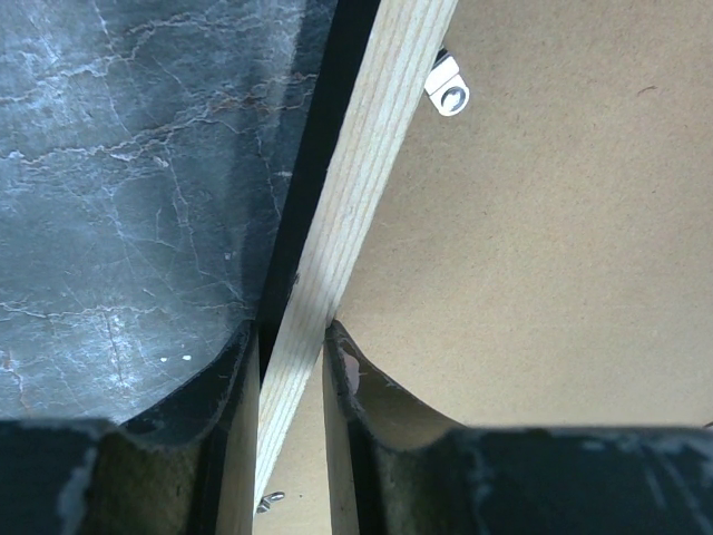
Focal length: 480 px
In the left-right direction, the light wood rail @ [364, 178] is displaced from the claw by 0.017 m right.
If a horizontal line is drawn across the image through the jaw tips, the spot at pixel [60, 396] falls below it.
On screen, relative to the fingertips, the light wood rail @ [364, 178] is higher.
